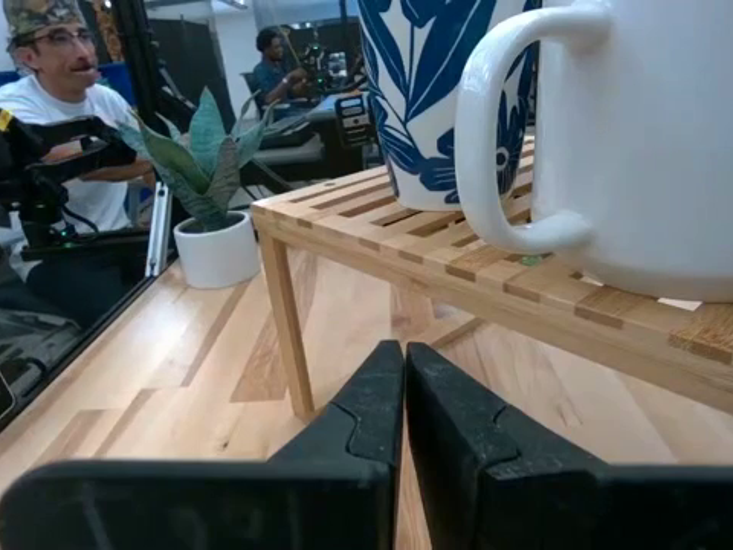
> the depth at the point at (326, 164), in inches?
approximately 52.4 inches
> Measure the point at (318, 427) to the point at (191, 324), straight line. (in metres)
approximately 0.553 metres
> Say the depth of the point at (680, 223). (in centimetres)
approximately 13.6 centimetres
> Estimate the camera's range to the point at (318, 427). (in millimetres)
approximately 67 millimetres
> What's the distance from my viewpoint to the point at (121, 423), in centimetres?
approximately 41.6 centimetres
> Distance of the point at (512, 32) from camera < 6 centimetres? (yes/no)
no
